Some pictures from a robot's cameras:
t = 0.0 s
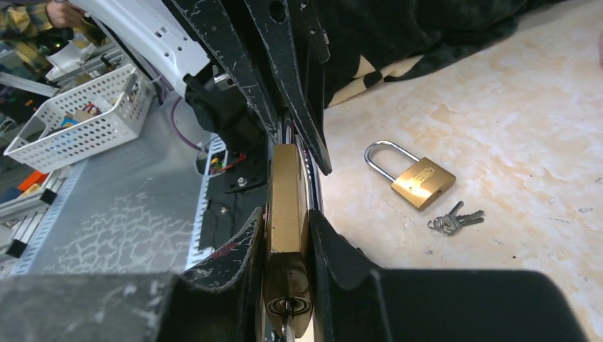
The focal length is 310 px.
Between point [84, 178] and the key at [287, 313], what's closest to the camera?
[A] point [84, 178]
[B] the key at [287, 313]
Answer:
B
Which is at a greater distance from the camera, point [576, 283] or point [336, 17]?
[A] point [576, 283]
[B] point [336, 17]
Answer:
B
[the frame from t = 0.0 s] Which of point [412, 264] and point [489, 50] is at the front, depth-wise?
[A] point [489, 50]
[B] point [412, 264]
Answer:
B
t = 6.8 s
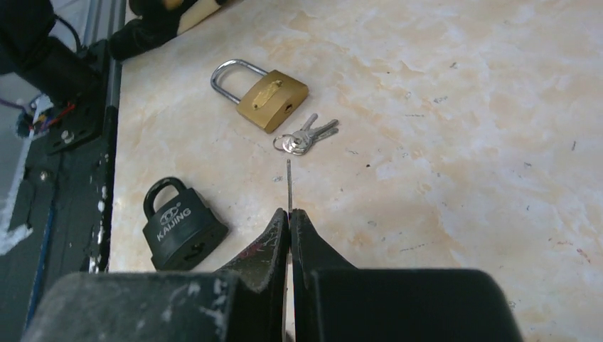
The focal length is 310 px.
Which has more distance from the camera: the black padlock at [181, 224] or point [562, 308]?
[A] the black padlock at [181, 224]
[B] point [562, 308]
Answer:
A
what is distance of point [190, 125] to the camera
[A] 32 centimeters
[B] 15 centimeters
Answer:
A
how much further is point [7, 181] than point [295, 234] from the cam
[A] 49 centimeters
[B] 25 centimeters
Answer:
B
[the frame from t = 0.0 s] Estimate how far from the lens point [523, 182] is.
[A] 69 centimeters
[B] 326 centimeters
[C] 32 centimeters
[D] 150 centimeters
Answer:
C
